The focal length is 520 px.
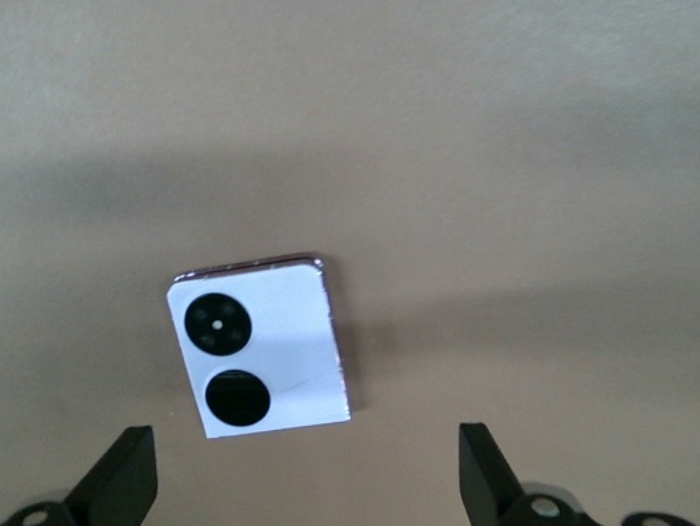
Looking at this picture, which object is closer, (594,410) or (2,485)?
(594,410)

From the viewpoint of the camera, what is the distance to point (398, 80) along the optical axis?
21.8 centimetres

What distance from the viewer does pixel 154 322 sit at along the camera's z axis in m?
0.255

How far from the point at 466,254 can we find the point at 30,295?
0.214 m

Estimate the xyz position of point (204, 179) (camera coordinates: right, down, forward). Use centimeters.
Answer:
(-6.6, -3.8, 23.3)

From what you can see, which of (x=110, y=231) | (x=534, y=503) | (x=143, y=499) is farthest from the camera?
(x=110, y=231)

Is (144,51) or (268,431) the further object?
(268,431)

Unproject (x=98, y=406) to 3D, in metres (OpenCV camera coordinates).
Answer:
(-0.133, 0.075, 0.271)

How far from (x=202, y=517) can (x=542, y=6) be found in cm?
30.9

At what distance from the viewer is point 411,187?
0.233 m

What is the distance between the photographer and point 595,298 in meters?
0.247

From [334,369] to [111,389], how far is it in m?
0.120

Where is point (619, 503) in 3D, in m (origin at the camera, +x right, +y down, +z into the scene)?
(0.146, 0.130, 0.283)

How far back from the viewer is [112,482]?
0.400ft

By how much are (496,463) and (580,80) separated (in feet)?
0.550

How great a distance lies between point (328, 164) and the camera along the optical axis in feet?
0.755

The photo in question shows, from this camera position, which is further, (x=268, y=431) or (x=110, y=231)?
(x=268, y=431)

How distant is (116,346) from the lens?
0.852ft

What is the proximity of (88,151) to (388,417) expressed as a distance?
7.66 inches

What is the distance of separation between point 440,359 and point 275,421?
0.284ft

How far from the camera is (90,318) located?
0.255m

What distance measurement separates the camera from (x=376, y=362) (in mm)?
260

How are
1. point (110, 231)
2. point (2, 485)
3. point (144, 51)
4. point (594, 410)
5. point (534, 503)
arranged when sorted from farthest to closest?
point (2, 485), point (594, 410), point (110, 231), point (144, 51), point (534, 503)
